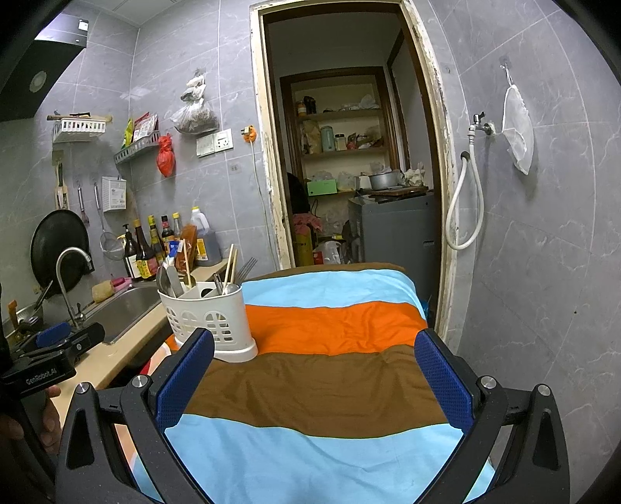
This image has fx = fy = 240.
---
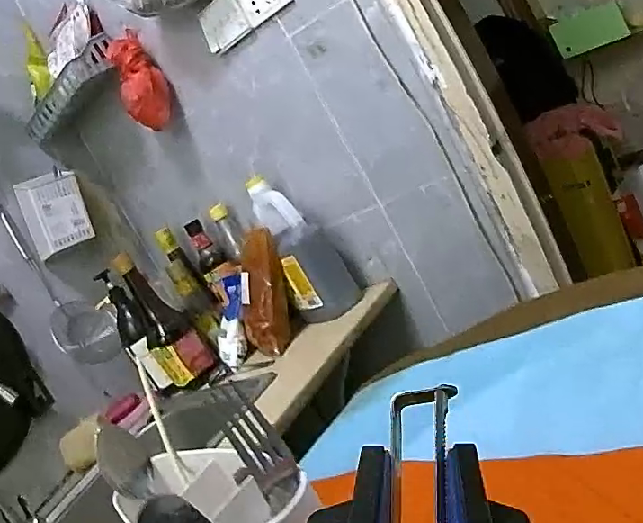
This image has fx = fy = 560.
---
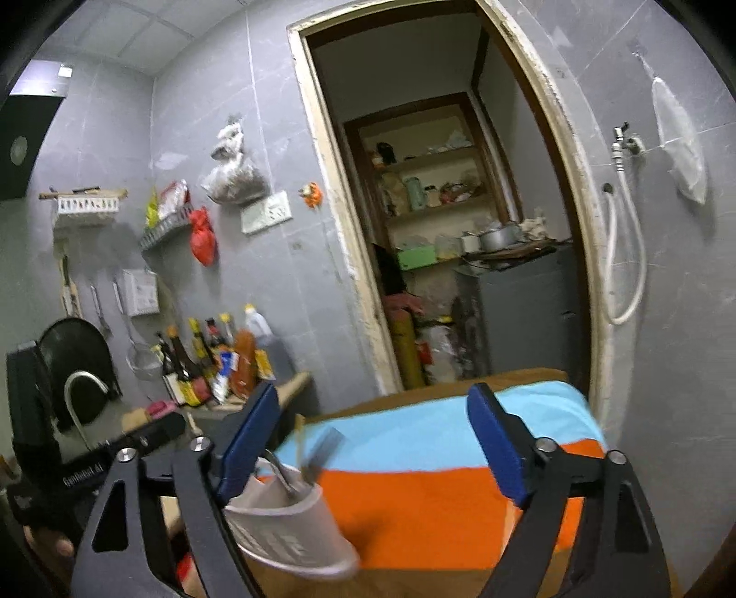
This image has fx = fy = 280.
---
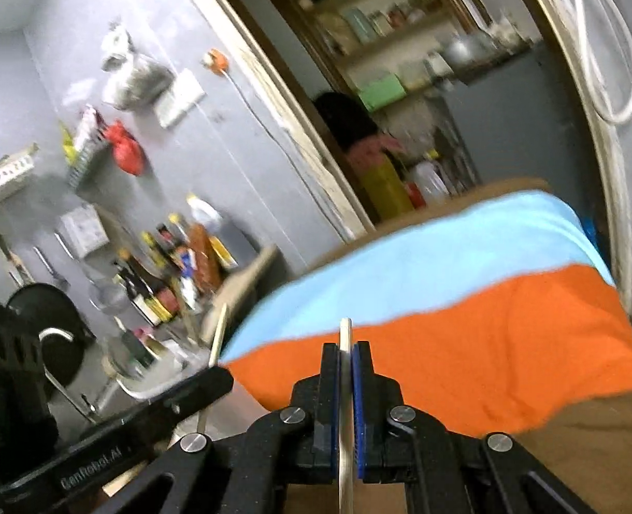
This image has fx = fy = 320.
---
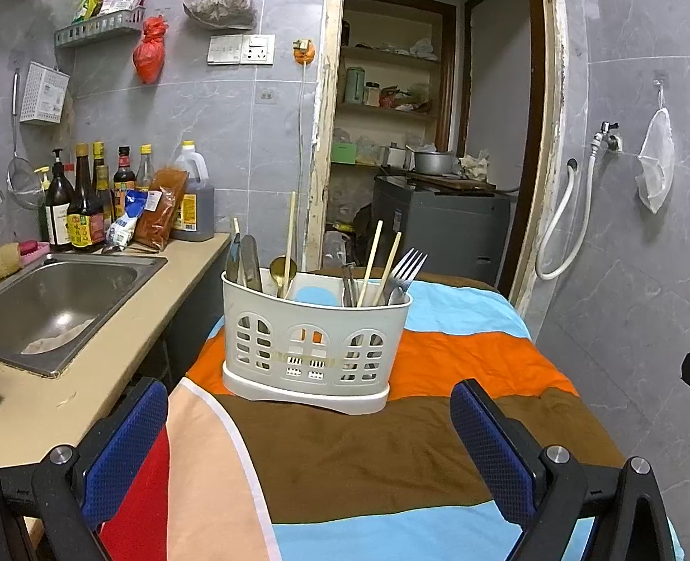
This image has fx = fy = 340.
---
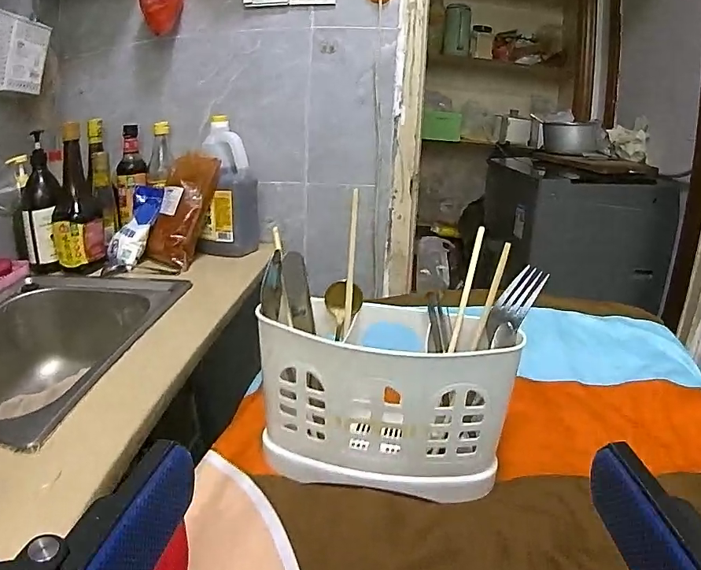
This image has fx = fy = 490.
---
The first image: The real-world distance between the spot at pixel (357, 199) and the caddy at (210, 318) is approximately 1.378 metres.
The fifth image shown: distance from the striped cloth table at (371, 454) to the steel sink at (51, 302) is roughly 0.765 metres
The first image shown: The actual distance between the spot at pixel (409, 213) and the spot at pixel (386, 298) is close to 0.877 metres.
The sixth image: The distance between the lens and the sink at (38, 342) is 0.712 metres.
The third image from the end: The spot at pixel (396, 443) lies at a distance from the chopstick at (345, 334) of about 0.062 metres.
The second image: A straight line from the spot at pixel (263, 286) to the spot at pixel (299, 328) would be 0.106 metres long.
